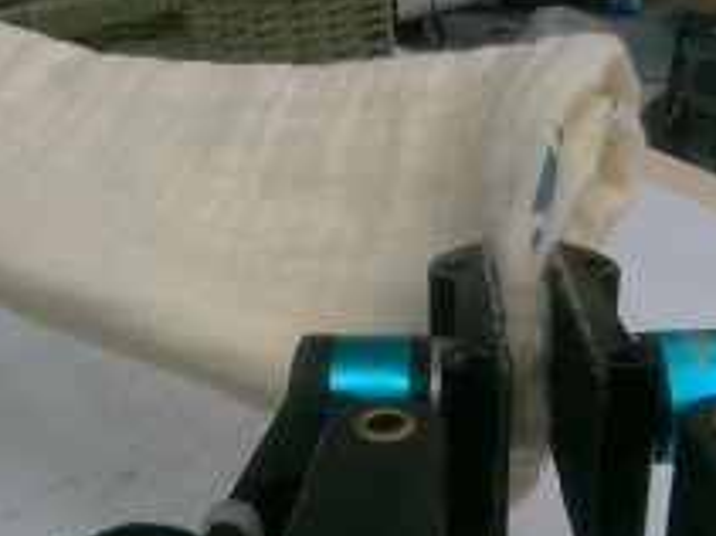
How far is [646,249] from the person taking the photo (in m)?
0.392

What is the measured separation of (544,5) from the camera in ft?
9.697

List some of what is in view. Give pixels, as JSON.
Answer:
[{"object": "towel", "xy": [147, 198]}]

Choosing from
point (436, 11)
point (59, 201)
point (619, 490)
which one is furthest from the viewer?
point (436, 11)

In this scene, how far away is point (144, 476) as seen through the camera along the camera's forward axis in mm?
293

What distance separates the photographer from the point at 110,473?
0.296m

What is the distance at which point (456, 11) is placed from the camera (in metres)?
2.919

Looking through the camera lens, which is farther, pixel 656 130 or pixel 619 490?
pixel 656 130

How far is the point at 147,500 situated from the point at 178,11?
0.961 feet

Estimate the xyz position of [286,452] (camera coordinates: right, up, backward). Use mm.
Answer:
(-7, -18, -72)

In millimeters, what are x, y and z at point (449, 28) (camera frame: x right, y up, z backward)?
(345, 890, -2735)

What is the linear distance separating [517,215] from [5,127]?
0.480 ft

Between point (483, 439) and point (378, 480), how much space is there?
1.9 centimetres

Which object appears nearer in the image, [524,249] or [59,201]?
[524,249]

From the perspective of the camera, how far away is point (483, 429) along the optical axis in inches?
2.97

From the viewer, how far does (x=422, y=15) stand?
8.531ft

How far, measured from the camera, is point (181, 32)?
455mm

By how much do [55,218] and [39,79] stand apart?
0.047m
